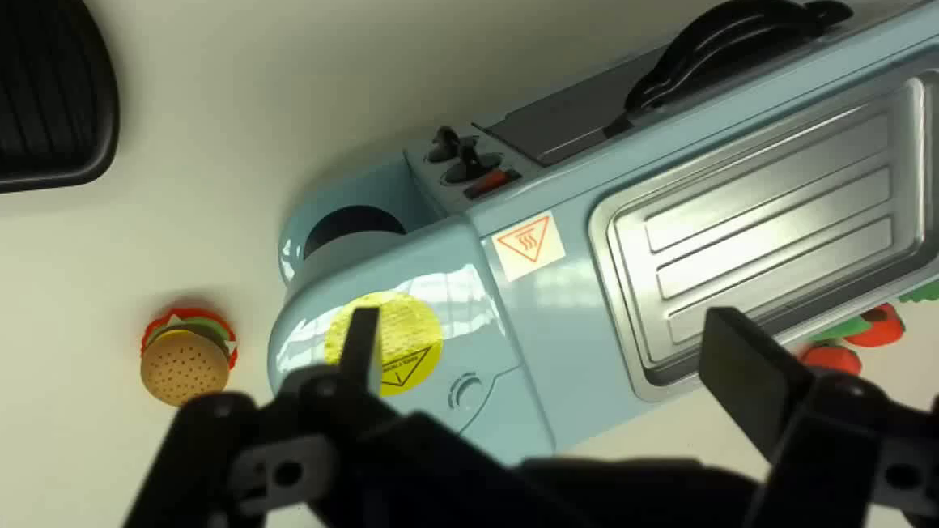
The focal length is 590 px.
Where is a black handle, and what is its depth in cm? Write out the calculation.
Pixel: (737, 39)
Edge pixels: (713, 8), (743, 72)
Size in pixels = √((743 − 713)² + (72 − 8)²) = 71 px
Physical size ≈ 3.9 cm
Distance from the camera = focal length × physical size / size in pixels = 590 × 3.9 / 71 = 32.4 cm
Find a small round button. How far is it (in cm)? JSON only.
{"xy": [472, 395], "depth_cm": 34.4}
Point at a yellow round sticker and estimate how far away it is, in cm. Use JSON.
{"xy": [412, 338], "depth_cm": 32.4}
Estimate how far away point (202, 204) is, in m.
0.479
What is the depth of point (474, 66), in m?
0.482
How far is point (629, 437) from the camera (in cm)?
62.5
